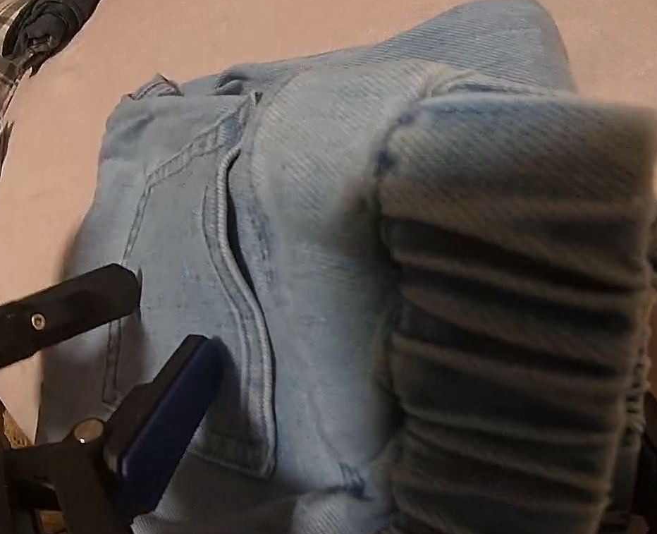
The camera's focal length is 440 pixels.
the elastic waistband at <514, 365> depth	6.3 cm.
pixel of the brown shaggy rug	No brown shaggy rug in this image.
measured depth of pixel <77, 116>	33.3 cm.
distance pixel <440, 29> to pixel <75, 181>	28.1 cm.
